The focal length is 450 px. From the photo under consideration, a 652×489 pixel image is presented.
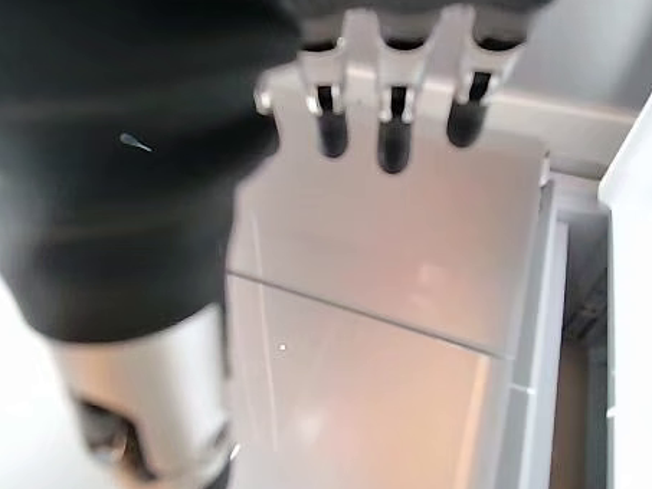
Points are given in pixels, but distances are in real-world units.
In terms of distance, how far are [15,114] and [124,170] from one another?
0.012m

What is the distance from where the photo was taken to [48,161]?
2.14 inches

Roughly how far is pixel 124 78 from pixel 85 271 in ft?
0.090

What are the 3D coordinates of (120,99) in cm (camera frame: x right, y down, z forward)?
(-2.3, -1.6, 5.2)

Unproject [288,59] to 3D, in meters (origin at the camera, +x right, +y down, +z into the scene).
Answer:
(-0.005, -0.025, 0.062)

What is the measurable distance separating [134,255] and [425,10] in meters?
0.061

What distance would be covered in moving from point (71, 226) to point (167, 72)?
2.4 centimetres

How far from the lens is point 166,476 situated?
0.289 ft

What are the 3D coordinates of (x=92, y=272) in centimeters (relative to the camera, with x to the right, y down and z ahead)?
(-3.2, 0.4, 6.4)

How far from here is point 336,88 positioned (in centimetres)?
16.8

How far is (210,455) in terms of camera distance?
9.1 cm

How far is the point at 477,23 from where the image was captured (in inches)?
5.52

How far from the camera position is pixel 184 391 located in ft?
0.263

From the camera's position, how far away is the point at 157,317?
0.071 meters

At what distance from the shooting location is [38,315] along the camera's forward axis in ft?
0.225

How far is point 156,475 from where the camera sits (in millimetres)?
87
